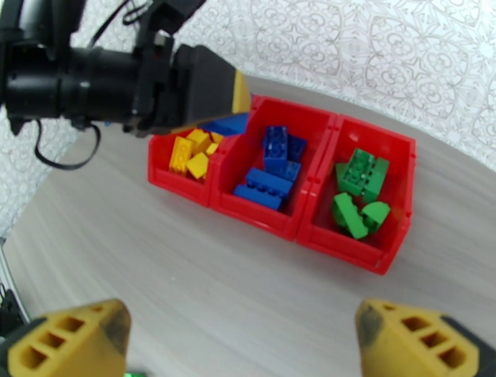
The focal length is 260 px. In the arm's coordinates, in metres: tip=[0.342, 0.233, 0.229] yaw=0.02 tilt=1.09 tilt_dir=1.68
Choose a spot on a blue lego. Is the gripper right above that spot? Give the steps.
Blue lego: at (269, 201)
Going straight down, the gripper lands at: (280, 336)
Offset right in the image ≈ -0.004 m
Offset up in the image ≈ 0.164 m
Image right, in the arm's axes = (cos(yaw), sin(yaw)) = (cos(0.02), sin(0.02)) = (1.000, 0.020)
Image up, in the arm's axes = (-sin(yaw), cos(yaw)) = (-0.020, 1.000)
Move = offset right × image right + offset up × image up = -0.004 × (1.000, 0.020) + 0.164 × (-0.020, 1.000) = (-0.007, 0.164) m
New position = tip + move = (0.342, 0.233) + (-0.007, 0.164) = (0.335, 0.397) m
Length of the move = √((-0.007)² + 0.164²) = 0.164 m
Lined up (within 0.02 m)? 0.164 ≥ 0.02, so no
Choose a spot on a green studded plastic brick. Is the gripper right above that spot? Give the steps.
Green studded plastic brick: at (374, 212)
Going straight down, the gripper lands at: (280, 336)
Offset right in the image ≈ 0.129 m
Offset up in the image ≈ 0.132 m
Image right, in the arm's axes = (cos(yaw), sin(yaw)) = (cos(0.02), sin(0.02)) = (1.000, 0.020)
Image up, in the arm's axes = (-sin(yaw), cos(yaw)) = (-0.020, 1.000)
Move = offset right × image right + offset up × image up = 0.129 × (1.000, 0.020) + 0.132 × (-0.020, 1.000) = (0.126, 0.135) m
New position = tip + move = (0.342, 0.233) + (0.126, 0.135) = (0.468, 0.368) m
Length of the move = √(0.126² + 0.135²) = 0.185 m
Lined up (within 0.02 m)? 0.185 ≥ 0.02, so no
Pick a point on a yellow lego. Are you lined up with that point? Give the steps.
Yellow lego: at (183, 146)
Going straight down, the gripper lands at: (280, 336)
Offset right in the image ≈ -0.130 m
Offset up in the image ≈ 0.271 m
Image right, in the arm's axes = (cos(yaw), sin(yaw)) = (cos(0.02), sin(0.02)) = (1.000, 0.020)
Image up, in the arm's axes = (-sin(yaw), cos(yaw)) = (-0.020, 1.000)
Move = offset right × image right + offset up × image up = -0.130 × (1.000, 0.020) + 0.271 × (-0.020, 1.000) = (-0.135, 0.268) m
New position = tip + move = (0.342, 0.233) + (-0.135, 0.268) = (0.207, 0.501) m
Length of the move = √((-0.135)² + 0.268²) = 0.300 m
Lined up (within 0.02 m)? 0.300 ≥ 0.02, so no
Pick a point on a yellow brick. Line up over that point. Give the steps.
Yellow brick: at (198, 136)
Going straight down, the gripper lands at: (280, 336)
Offset right in the image ≈ -0.109 m
Offset up in the image ≈ 0.295 m
Image right, in the arm's axes = (cos(yaw), sin(yaw)) = (cos(0.02), sin(0.02)) = (1.000, 0.020)
Image up, in the arm's axes = (-sin(yaw), cos(yaw)) = (-0.020, 1.000)
Move = offset right × image right + offset up × image up = -0.109 × (1.000, 0.020) + 0.295 × (-0.020, 1.000) = (-0.115, 0.293) m
New position = tip + move = (0.342, 0.233) + (-0.115, 0.293) = (0.227, 0.526) m
Length of the move = √((-0.115)² + 0.293²) = 0.315 m
Lined up to begin with (within 0.02 m)? 0.315 ≥ 0.02, so no
